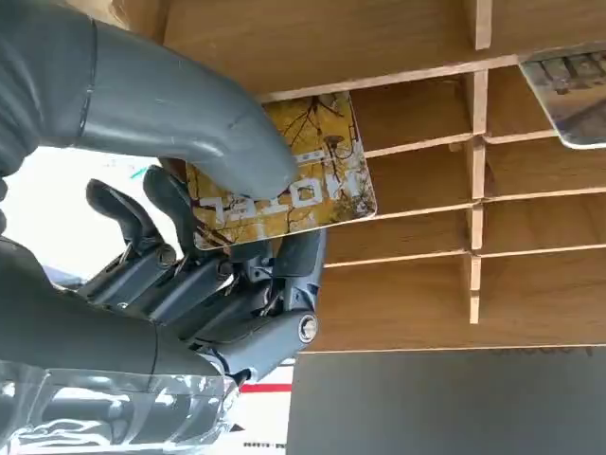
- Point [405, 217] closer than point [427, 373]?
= Yep
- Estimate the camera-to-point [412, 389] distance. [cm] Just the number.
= 28.6
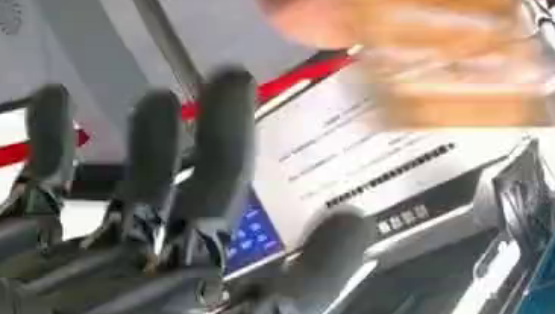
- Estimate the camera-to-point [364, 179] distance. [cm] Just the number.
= 660.4
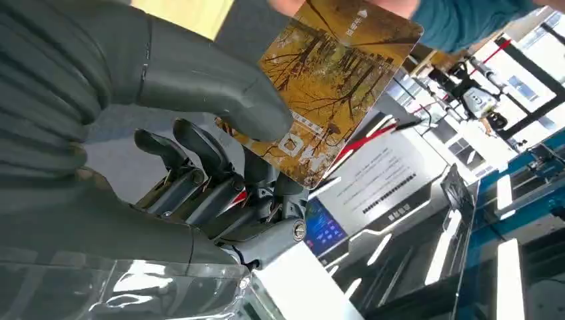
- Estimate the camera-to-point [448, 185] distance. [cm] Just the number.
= 425.0
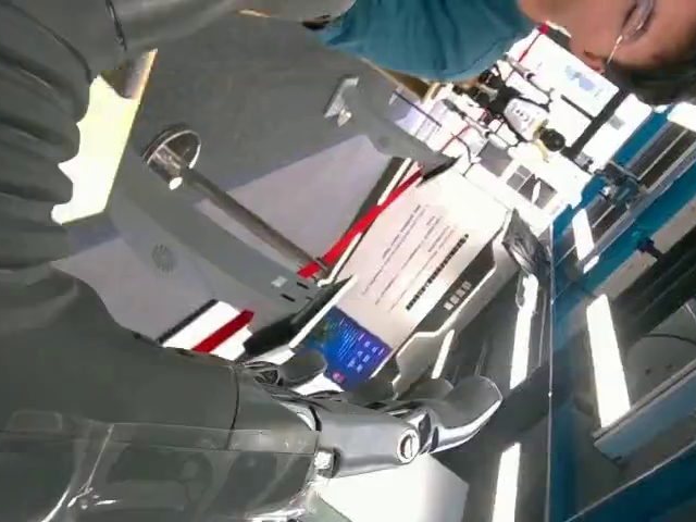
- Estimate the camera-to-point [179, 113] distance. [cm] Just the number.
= 205.6
